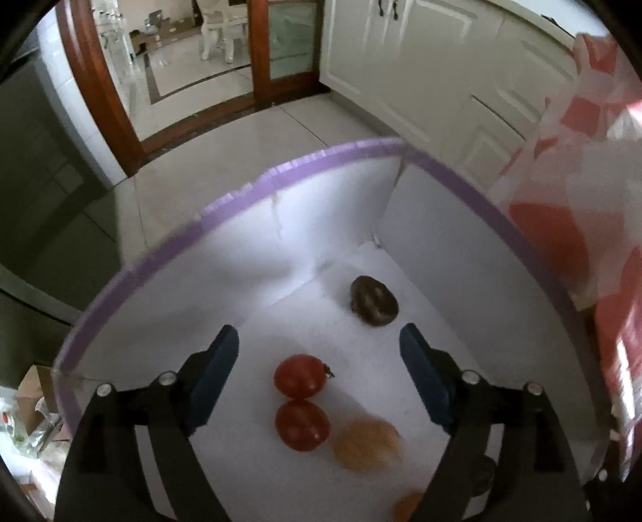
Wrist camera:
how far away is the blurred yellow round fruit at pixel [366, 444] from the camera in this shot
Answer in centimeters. It's 13.4 centimeters away.
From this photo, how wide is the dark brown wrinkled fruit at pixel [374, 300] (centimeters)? Around 4.1 centimeters, I'd say.
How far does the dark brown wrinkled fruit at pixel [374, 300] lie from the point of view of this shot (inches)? 6.6 inches, roughly.
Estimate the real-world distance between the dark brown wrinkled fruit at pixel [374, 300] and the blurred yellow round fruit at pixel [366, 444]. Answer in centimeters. It's about 10.3 centimeters.
